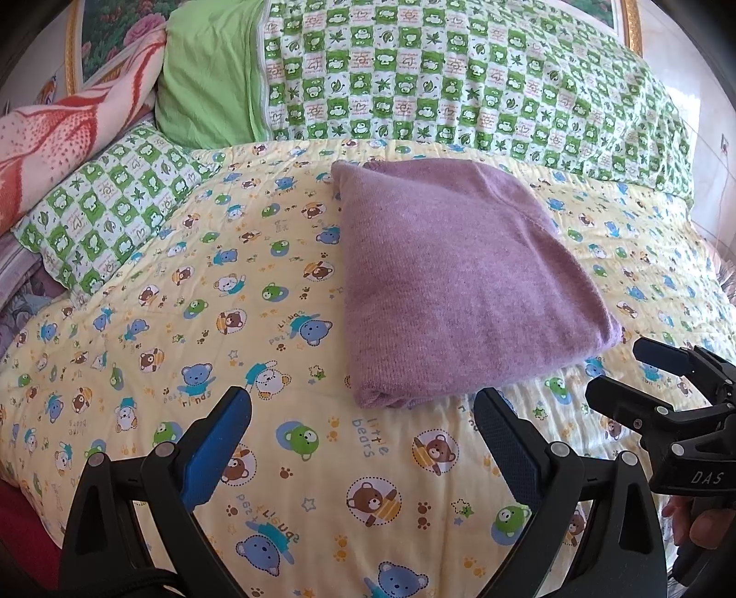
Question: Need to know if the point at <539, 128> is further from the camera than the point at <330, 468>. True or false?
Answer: True

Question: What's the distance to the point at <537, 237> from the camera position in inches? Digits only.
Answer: 9.5

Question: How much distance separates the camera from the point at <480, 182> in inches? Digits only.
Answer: 11.8

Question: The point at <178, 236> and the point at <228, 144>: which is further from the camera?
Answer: point at <228, 144>

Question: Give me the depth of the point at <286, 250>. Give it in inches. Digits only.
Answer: 12.4

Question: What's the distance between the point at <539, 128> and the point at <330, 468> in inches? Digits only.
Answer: 26.8

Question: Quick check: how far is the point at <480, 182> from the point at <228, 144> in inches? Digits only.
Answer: 19.7

